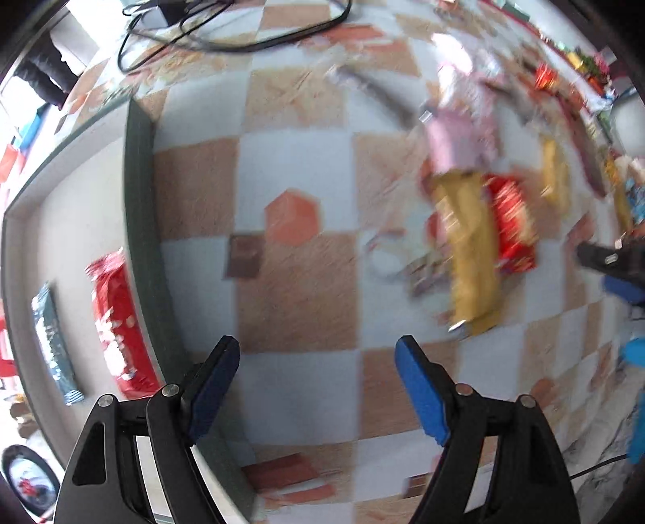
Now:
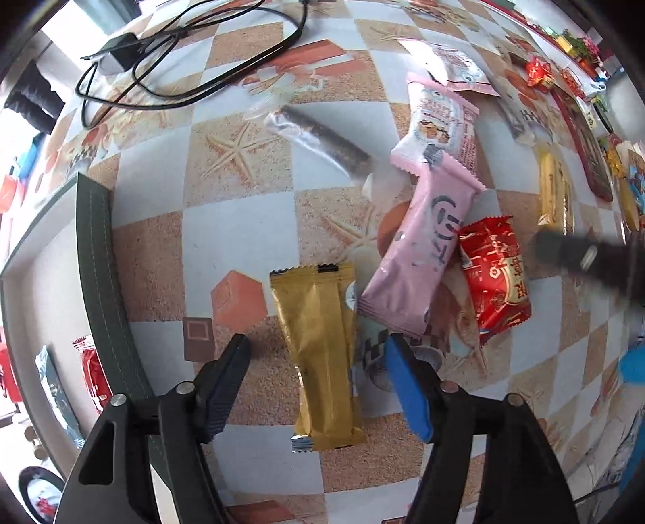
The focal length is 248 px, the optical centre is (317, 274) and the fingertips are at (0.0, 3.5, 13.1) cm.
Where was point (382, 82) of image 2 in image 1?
[417, 63]
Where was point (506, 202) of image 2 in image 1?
[516, 169]
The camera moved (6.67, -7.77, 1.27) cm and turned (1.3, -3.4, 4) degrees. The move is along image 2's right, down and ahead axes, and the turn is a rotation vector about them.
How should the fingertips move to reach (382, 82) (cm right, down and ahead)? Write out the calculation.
In image 1: (417, 63)
Lens distortion: too large to triangulate
Depth by eye ≈ 13.0 cm
Right of the camera ≈ 4.5 cm
Down from the camera ≈ -13.4 cm
Offset = (right, down, depth) − fingertips = (4.5, -13.4, 13.0) − (0.0, 3.5, 13.1) = (4.5, -16.9, -0.1) cm
Is that point where the fingertips would close? no
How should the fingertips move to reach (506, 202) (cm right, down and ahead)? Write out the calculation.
In image 1: (516, 169)
Lens distortion: too large to triangulate
Depth by eye ≈ 12.7 cm
Right of the camera ≈ 12.8 cm
Down from the camera ≈ -4.9 cm
Offset = (right, down, depth) − fingertips = (12.8, -4.9, 12.7) − (0.0, 3.5, 13.1) = (12.8, -8.4, -0.4) cm
Is that point where the fingertips would close? no
